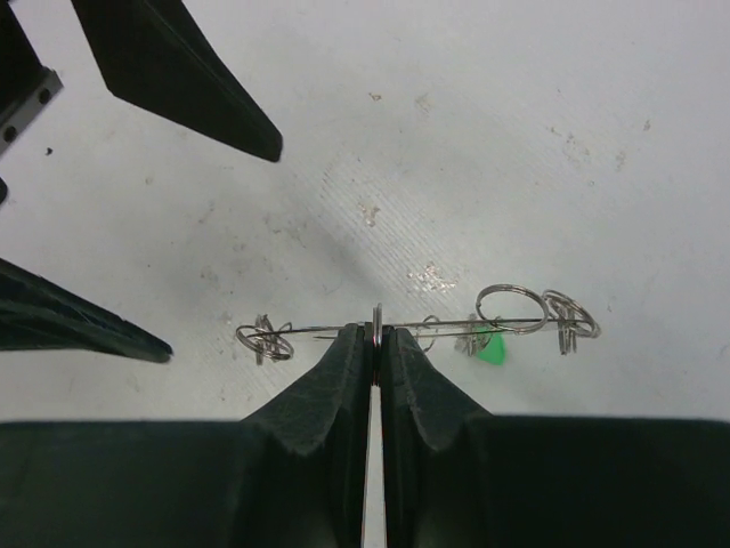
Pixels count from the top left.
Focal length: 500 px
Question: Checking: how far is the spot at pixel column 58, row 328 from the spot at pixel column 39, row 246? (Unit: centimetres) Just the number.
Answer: 34

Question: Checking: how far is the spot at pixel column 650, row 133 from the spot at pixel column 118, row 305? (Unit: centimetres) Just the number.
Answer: 43

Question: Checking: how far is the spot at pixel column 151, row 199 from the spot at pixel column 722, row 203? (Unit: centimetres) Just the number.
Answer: 44

